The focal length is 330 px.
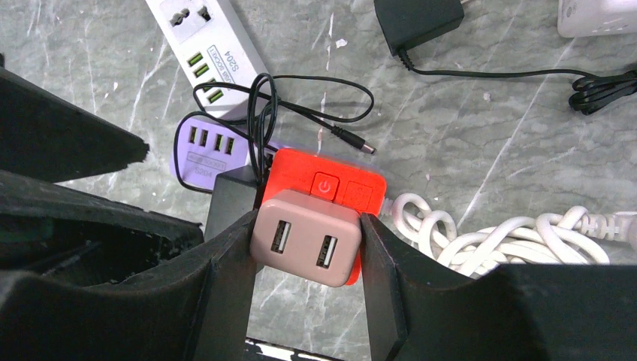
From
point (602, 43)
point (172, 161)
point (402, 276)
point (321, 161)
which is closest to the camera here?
point (402, 276)

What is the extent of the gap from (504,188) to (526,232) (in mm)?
36

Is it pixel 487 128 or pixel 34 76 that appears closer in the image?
pixel 487 128

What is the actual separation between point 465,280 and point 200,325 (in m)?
0.060

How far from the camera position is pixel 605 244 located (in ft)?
0.724

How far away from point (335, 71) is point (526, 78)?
0.132m

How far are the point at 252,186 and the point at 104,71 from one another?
0.691 ft

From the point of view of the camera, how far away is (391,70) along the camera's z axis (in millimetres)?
238

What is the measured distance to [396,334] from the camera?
7.0 centimetres

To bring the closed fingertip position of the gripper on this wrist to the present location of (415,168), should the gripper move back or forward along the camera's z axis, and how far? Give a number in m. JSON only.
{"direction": "forward", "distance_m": 0.093}

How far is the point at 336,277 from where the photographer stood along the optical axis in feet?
0.393

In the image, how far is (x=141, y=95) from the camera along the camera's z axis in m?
0.285

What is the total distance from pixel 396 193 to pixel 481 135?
7.2 cm

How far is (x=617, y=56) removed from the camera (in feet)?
0.679

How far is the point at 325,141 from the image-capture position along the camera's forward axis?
25.4 cm

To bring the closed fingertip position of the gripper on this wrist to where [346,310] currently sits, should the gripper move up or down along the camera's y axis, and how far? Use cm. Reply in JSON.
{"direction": "down", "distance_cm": 8.9}

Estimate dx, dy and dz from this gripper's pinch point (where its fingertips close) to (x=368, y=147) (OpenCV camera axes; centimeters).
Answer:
(3.9, -4.2, 9.5)

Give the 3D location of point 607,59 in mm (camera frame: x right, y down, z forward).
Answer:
(183, -77, 208)

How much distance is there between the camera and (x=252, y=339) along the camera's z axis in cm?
29.0

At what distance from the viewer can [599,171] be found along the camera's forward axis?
21.7 centimetres

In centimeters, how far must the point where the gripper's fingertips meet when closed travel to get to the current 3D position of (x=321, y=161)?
3.1

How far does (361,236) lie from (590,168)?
0.193 m

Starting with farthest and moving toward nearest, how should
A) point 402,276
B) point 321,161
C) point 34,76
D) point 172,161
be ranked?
1. point 34,76
2. point 172,161
3. point 321,161
4. point 402,276

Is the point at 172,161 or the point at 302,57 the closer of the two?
the point at 302,57

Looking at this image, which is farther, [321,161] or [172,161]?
[172,161]

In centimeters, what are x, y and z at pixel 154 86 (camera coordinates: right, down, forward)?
(-14.8, -8.0, 28.1)

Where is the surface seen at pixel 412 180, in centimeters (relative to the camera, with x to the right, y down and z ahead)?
(6.6, 0.1, 24.3)
